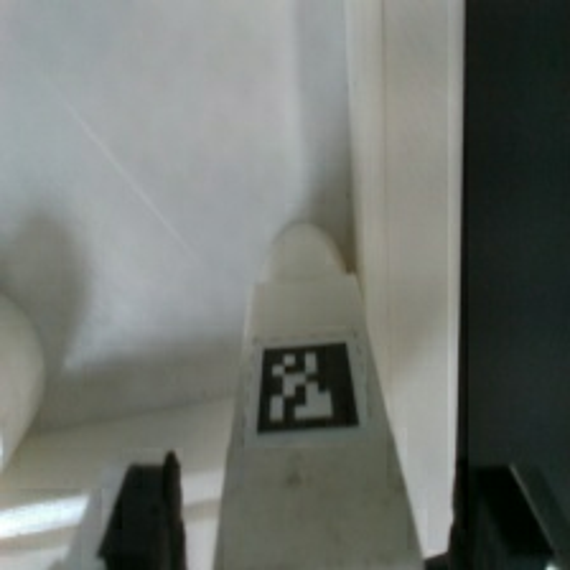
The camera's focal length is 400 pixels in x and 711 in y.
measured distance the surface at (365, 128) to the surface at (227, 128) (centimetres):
5.0
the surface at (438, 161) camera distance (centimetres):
11.3
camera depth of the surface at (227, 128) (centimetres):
13.8
